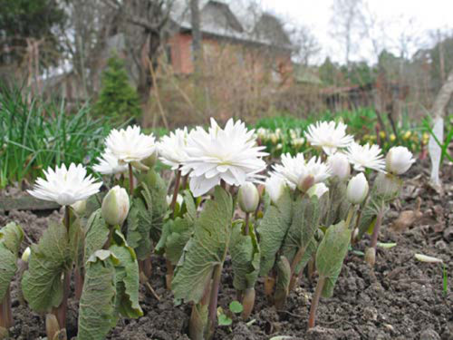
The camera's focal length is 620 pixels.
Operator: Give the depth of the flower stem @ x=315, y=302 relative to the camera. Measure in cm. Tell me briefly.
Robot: Close to 42.5 centimeters.
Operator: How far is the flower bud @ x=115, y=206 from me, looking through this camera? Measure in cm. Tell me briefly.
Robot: About 38.6 centimeters from the camera.
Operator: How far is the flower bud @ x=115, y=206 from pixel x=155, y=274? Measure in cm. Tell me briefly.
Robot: My estimate is 13.4 centimeters.
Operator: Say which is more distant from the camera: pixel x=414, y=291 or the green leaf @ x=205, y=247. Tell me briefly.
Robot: Pixel x=414, y=291 is further away.
